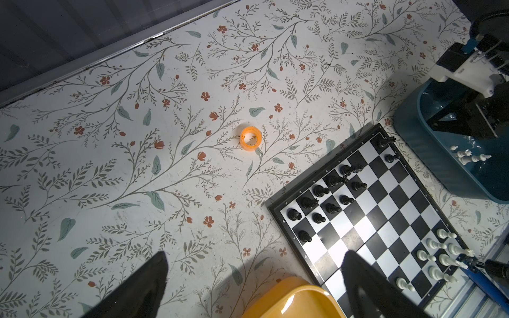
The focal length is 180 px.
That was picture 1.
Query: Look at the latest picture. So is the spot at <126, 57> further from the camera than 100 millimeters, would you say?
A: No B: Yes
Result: B: Yes
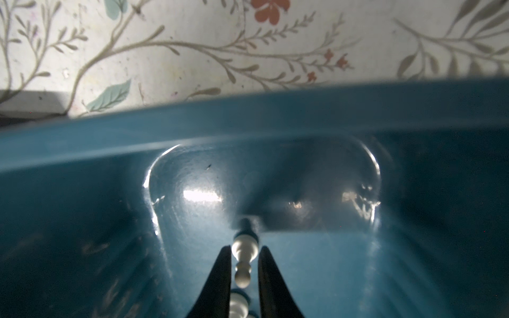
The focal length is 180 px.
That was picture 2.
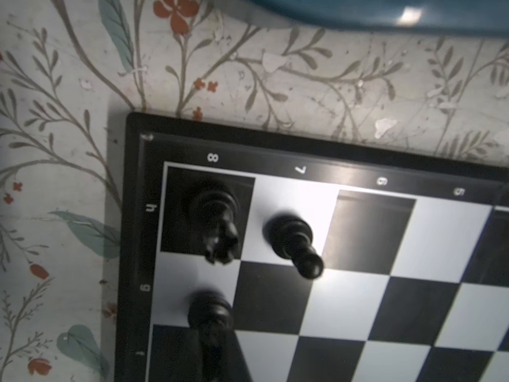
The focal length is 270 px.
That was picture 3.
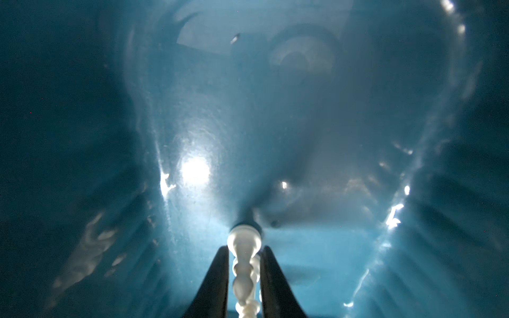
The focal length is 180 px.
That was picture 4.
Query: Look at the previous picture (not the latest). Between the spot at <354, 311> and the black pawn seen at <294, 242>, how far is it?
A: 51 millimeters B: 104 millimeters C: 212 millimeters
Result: A: 51 millimeters
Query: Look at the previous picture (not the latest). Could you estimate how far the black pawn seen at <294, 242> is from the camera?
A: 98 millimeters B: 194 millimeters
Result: A: 98 millimeters
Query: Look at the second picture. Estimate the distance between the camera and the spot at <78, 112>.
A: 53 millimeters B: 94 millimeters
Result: B: 94 millimeters
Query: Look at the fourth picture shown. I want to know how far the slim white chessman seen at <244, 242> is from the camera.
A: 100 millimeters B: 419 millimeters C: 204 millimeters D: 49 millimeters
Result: A: 100 millimeters
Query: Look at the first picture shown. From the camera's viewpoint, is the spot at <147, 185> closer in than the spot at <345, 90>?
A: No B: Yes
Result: B: Yes
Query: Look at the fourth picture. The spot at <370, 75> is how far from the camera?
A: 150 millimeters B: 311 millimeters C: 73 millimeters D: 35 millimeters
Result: C: 73 millimeters
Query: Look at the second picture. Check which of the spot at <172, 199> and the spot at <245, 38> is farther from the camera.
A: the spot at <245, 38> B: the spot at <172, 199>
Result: B: the spot at <172, 199>
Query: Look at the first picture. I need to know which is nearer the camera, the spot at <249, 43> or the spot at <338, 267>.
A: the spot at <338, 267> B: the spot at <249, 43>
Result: A: the spot at <338, 267>
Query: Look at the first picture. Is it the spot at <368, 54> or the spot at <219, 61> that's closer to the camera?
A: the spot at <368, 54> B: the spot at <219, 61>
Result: B: the spot at <219, 61>
